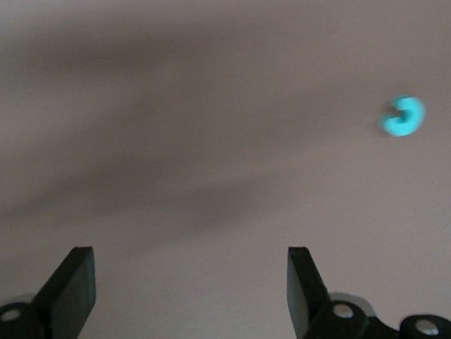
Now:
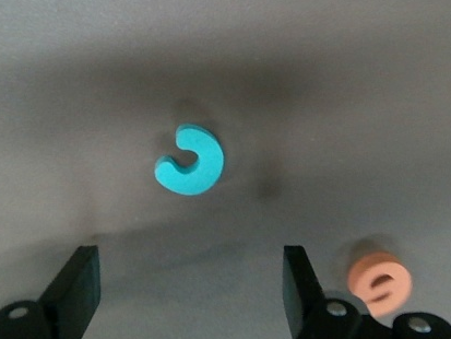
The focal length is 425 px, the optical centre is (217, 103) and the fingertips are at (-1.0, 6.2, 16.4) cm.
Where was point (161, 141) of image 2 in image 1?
[387, 106]
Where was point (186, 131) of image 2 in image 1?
[404, 99]
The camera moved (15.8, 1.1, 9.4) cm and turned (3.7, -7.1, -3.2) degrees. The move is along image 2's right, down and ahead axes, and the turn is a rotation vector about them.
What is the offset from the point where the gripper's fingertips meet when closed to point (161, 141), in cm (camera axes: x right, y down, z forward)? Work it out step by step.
Same point in image 1: (387, 106)
Lens distortion: small
Corrected for the turn = (387, 106) rotated by (-3.7, 7.1, 3.2) degrees = (451, 146)
Shift in x = 451 − 161 = 290 px
Pixels from centre = 451 − 217 = 234 px
Depth = (focal length × move right − pixels from centre × move ahead) ÷ shift = (425 × 15.8 − 234 × 9.4) ÷ 290 = (6715 − 2199.6) ÷ 290 = 4515.4 ÷ 290 = 15.6 cm
Right of the camera = (x − centre x) × depth ÷ focal length = (161 − 217) × 15.6 ÷ 425 = -2.1 cm
Down from the camera = (y − centre y) × depth ÷ focal length = (141 − 103) × 15.6 ÷ 425 = 1.4 cm
Offset = (right, down, depth) − fingertips = (-2.1, 1.4, 15.6) − (-1.0, 6.2, 16.4) = (-1.1, -4.8, -0.8) cm
Would the fingertips close on that exact spot? no
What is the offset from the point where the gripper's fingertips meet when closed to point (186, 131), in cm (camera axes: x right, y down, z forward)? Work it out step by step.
Same point in image 1: (404, 99)
Lens distortion: small
Corrected for the turn = (404, 99) rotated by (-3.7, 7.1, 3.2) degrees = (471, 140)
Shift in x = 471 − 186 = 285 px
Pixels from centre = 471 − 217 = 254 px
Depth = (focal length × move right − pixels from centre × move ahead) ÷ shift = (425 × 15.8 − 254 × 9.4) ÷ 285 = (6715 − 2387.6) ÷ 285 = 4327.4 ÷ 285 = 15.2 cm
Right of the camera = (x − centre x) × depth ÷ focal length = (186 − 217) × 15.2 ÷ 425 = -1.1 cm
Down from the camera = (y − centre y) × depth ÷ focal length = (131 − 103) × 15.2 ÷ 425 = 1.0 cm
Offset = (right, down, depth) − fingertips = (-1.1, 1.0, 15.2) − (-1.0, 6.2, 16.4) = (-0.1, -5.2, -1.2) cm
Would the fingertips close on that exact spot? no
